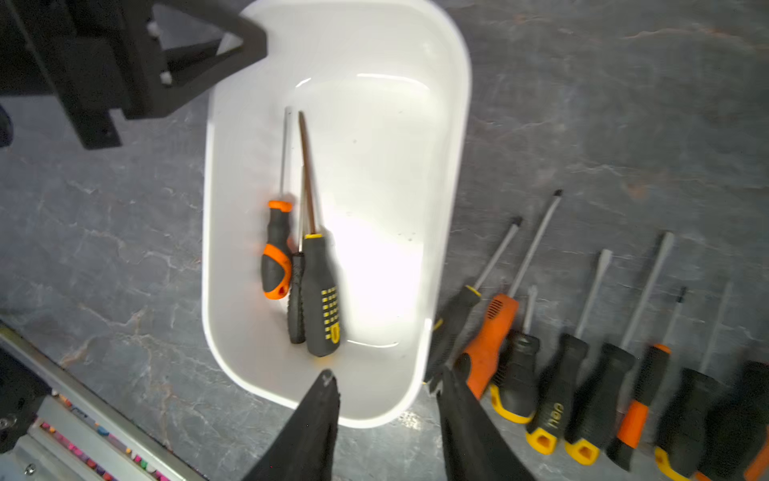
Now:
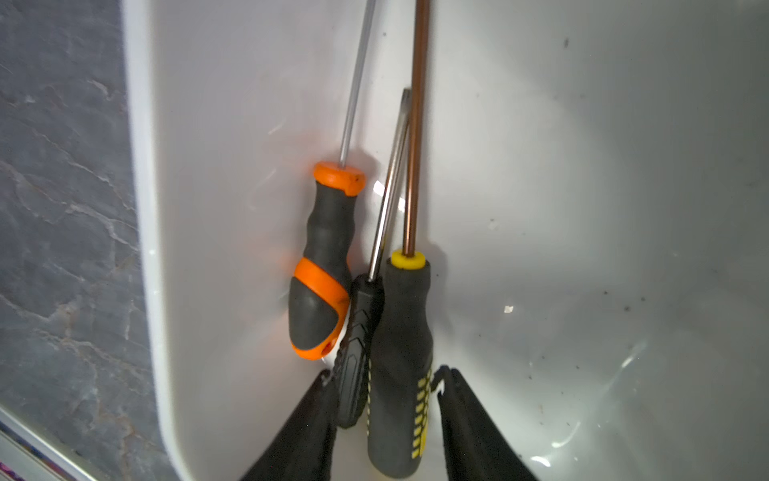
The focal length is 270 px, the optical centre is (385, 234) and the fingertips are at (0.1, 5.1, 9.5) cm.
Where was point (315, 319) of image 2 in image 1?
[273, 273]
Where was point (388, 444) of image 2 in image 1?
[313, 332]
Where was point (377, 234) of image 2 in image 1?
[299, 231]
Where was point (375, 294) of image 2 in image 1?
[301, 256]
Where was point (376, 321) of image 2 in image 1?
[303, 270]
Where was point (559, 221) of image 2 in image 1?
[375, 207]
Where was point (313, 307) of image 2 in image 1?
[272, 266]
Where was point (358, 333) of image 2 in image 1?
[296, 280]
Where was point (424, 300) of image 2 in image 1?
[323, 251]
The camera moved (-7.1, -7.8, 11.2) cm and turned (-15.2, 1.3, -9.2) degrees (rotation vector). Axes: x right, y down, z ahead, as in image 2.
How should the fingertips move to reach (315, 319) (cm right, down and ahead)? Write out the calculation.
Same point in image 1: (273, 273)
Lens distortion: small
Without the rotation = (273, 273) rotated by (15.2, -1.3, 9.2) degrees = (266, 182)
Disparity in y = 182 − 319 = -137 px
Pixels from centre = 182 − 234 = -52 px
Depth = (focal length × move down − pixels from centre × move ahead) / disparity = (270 × (-7.8) − (-52) × 11.2) / (-137) = (-2106 − (-582.4)) / (-137) = -1523.6 / (-137) = 11.1 cm
Right of the camera ≈ -2.9 cm
Down from the camera ≈ 3.3 cm
From the fingertips = (right, down, depth) − fingertips = (-2.9, 3.3, 11.1) − (0.1, 5.1, 9.5) = (-3.0, -1.8, 1.6) cm
Between the fingers? no
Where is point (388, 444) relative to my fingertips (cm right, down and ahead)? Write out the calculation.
Same point in image 1: (313, 332)
Lens distortion: small
Without the rotation = (313, 332) rotated by (15.2, -1.3, 9.2) degrees = (302, 245)
Disparity in y = 245 − 444 = -199 px
Pixels from centre = 245 − 234 = 11 px
Depth = (focal length × move down − pixels from centre × move ahead) / disparity = (270 × (-7.8) − 11 × 11.2) / (-199) = (-2106 − 123.2) / (-199) = -2229.2 / (-199) = 11.2 cm
Right of the camera ≈ 0.1 cm
Down from the camera ≈ 8.1 cm
From the fingertips = (right, down, depth) − fingertips = (0.1, 8.1, 11.2) − (0.1, 5.1, 9.5) = (0.0, 3.0, 1.7) cm
Between the fingers? no
